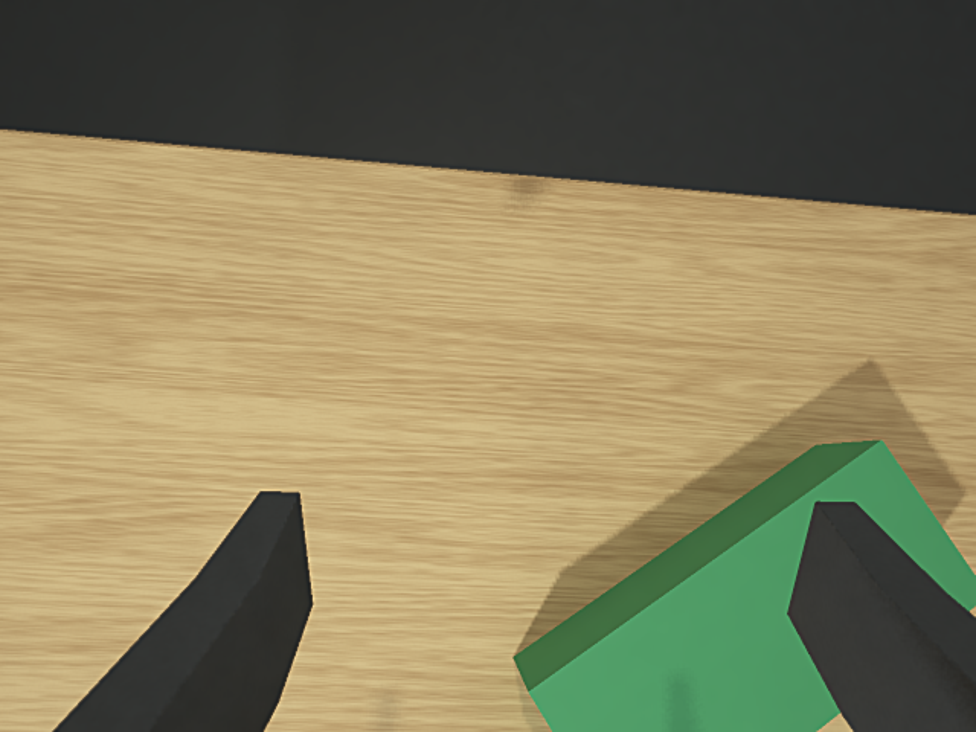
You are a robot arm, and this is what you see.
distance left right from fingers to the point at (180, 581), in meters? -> Maybe 0.113 meters to the left.
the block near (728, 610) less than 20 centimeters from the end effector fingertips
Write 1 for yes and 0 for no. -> 1
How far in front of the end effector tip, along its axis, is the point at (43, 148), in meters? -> Close to 0.165 meters.
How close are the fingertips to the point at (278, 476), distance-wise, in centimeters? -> Approximately 14.9 centimeters.
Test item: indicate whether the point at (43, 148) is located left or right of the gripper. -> Looks like left.
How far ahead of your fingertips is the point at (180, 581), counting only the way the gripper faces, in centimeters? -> 8.9 centimeters.
